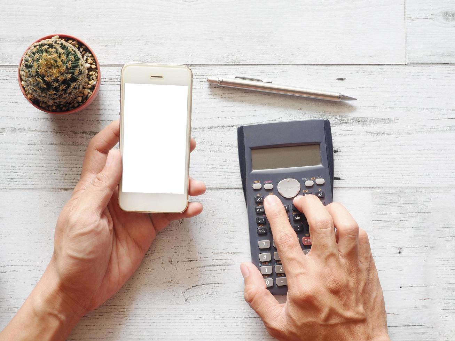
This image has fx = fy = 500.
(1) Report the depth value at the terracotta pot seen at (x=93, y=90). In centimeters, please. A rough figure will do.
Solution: 43 centimeters.
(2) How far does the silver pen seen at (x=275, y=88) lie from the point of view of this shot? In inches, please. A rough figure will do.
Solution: 18 inches.
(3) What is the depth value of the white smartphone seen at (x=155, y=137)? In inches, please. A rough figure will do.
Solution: 17 inches.
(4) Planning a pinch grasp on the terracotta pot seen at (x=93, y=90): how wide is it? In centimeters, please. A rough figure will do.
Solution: 7 centimeters.
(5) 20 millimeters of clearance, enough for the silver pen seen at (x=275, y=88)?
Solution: Yes.
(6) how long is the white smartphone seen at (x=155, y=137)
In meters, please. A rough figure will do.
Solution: 0.12 meters.
